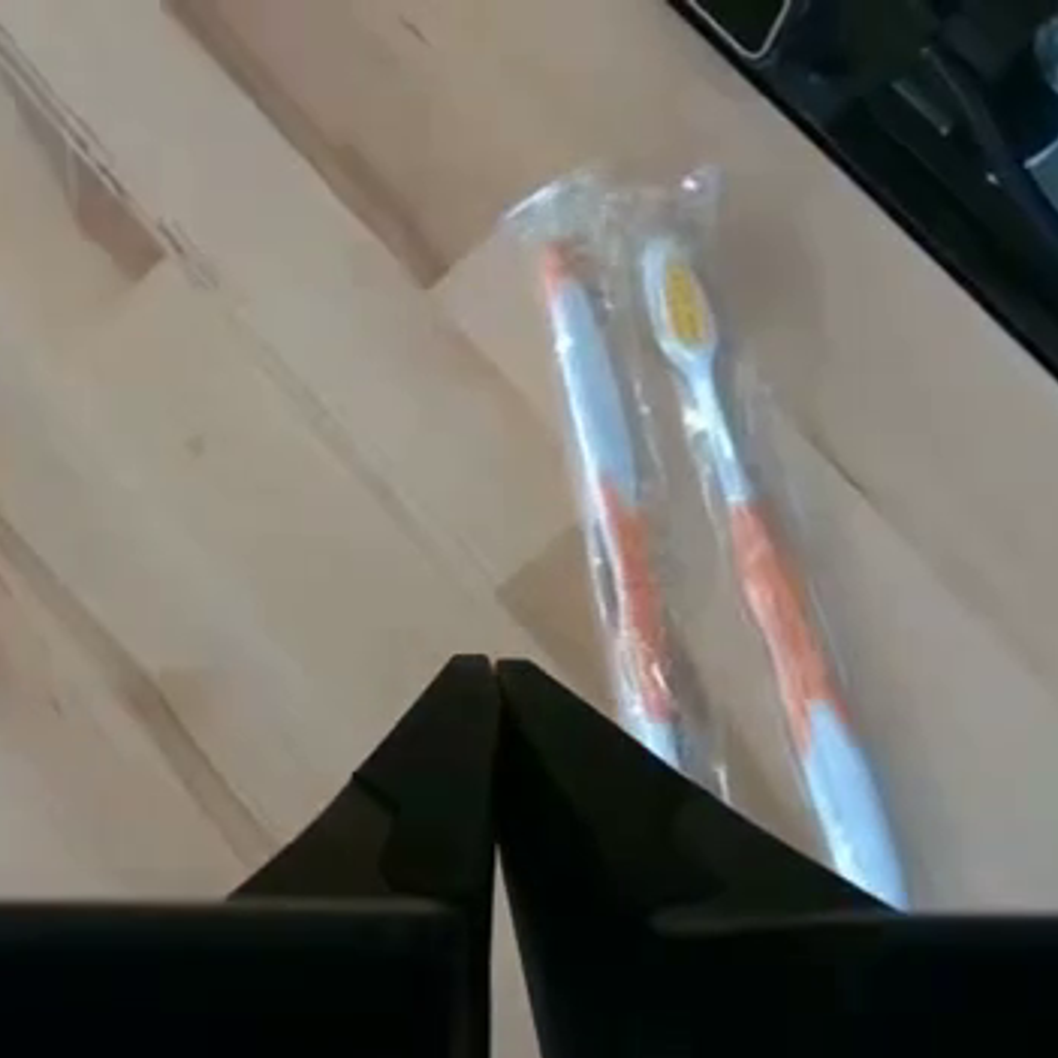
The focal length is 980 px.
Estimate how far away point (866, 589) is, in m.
0.23
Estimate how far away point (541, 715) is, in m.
0.09
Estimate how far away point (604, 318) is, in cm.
24.6
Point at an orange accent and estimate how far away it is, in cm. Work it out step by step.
Position in the image: (806, 682)
Opposite edges: (746, 503), (812, 704)
Span in pixels = sqrt((812 - 746)^2 + (704 - 503)^2) = 212 px
Actual span ≈ 5.0 cm
Distance from the camera = focal length * actual span / span in pixels = 980 * 5.0 / 212 = 23.1 cm
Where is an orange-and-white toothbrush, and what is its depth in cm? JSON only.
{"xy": [839, 782], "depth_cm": 22.7}
